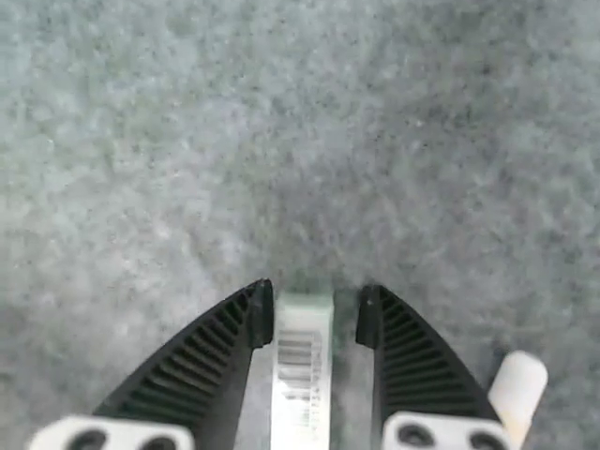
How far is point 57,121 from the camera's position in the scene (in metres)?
0.13

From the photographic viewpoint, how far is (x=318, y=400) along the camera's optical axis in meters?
0.12

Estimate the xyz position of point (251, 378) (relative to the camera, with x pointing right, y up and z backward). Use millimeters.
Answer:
(-17, -45, -125)

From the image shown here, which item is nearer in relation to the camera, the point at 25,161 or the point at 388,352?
the point at 388,352

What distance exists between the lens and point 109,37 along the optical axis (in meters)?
0.12

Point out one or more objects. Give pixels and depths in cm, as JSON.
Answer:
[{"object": "white barcoded eraser", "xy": [302, 361], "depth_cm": 11.5}, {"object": "white cap", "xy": [517, 379], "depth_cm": 11.1}]

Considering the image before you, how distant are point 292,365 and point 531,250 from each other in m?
0.07

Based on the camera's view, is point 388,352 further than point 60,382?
No

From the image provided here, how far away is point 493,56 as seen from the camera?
0.373 feet

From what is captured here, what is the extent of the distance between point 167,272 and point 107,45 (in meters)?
0.07

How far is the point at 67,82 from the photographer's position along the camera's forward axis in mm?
126

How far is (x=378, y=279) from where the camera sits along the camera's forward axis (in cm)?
11.9

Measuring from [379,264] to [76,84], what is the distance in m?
0.10

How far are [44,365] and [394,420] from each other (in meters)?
0.11

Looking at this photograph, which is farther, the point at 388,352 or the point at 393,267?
the point at 393,267

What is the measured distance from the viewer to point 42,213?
0.13 metres

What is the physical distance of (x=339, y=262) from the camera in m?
0.12

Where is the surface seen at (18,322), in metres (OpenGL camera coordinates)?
(-0.090, -0.030, -0.130)
